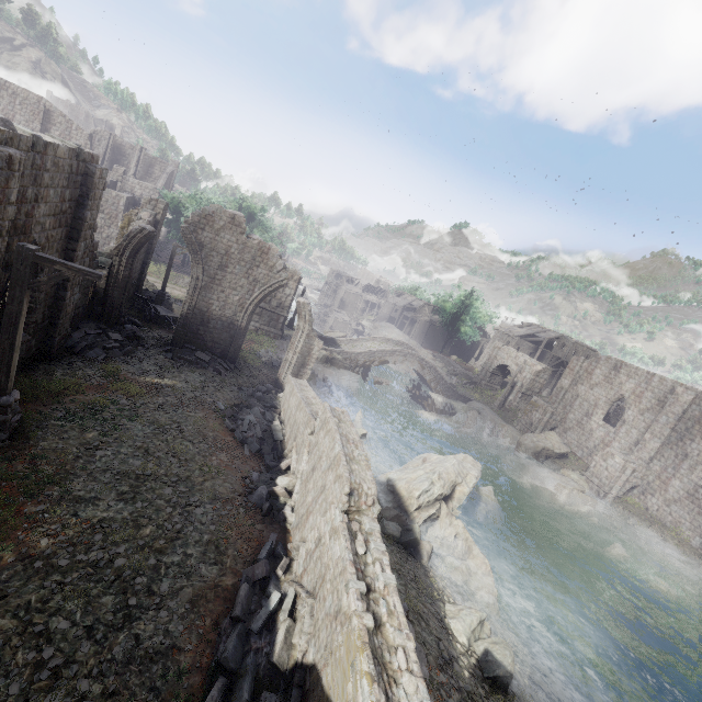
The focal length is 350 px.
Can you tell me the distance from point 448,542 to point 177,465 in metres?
11.6

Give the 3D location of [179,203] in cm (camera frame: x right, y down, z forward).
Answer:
(-2108, -1811, 4309)

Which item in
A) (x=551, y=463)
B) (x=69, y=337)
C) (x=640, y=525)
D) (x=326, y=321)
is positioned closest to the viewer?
(x=69, y=337)

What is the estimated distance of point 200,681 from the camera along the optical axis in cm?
545

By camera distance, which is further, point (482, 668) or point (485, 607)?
point (485, 607)

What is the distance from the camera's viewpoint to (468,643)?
9688 millimetres

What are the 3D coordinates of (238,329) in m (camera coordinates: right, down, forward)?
(-6.01, -1.14, 18.75)

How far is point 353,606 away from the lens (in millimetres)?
4871

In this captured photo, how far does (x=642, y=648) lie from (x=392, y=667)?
1881 centimetres

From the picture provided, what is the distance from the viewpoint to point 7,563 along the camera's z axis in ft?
19.8

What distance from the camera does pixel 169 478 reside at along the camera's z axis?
938cm

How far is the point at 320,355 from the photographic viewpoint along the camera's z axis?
31828 millimetres

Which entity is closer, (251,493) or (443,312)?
(251,493)

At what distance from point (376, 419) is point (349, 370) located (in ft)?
21.9

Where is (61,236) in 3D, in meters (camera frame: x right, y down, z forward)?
(-9.24, -3.67, 11.23)

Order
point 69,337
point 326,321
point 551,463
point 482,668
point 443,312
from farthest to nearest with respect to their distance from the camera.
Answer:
point 326,321 → point 443,312 → point 551,463 → point 69,337 → point 482,668

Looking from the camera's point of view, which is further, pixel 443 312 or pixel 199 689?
pixel 443 312

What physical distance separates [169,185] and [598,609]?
231 ft

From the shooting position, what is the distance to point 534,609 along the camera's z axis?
1515 cm

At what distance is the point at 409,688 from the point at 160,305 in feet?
87.0

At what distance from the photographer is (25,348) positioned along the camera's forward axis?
11.3 m

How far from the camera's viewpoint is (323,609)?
5.73 m

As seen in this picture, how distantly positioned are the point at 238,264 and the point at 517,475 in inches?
1025
